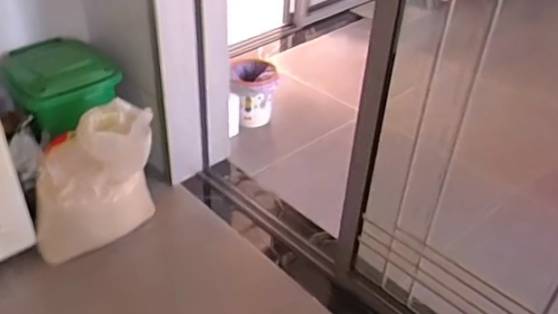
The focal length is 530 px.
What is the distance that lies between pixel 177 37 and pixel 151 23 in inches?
4.44

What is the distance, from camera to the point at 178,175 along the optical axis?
92.85 inches

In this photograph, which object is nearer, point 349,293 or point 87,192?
point 87,192

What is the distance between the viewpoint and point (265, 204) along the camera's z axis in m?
2.511

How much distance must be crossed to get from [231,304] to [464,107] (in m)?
1.024

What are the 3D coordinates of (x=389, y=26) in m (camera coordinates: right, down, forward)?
(0.269, -0.330, 1.401)

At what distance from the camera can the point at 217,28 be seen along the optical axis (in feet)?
7.069

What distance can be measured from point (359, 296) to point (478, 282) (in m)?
0.490

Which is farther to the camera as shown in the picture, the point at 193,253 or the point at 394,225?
the point at 193,253

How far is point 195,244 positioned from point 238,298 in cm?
25.1

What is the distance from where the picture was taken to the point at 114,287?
184.1 cm

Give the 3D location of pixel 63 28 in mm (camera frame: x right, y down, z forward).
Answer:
(-1019, -608, 2384)

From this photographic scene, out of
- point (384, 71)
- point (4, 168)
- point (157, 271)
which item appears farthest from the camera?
point (157, 271)

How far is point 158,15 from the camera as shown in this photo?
1.928 meters

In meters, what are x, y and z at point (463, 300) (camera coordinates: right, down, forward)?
(0.525, 0.420, 1.659)

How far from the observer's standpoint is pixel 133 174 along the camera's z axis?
186.2 cm

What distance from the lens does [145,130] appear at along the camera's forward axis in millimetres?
1819

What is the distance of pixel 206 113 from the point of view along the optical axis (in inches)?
92.32

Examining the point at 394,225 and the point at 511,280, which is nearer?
the point at 511,280

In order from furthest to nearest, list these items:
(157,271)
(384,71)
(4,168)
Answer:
1. (157,271)
2. (4,168)
3. (384,71)

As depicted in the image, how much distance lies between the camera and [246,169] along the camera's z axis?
2.628 meters

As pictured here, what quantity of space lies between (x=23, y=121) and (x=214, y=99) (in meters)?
0.812

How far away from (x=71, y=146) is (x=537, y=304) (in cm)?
151.2
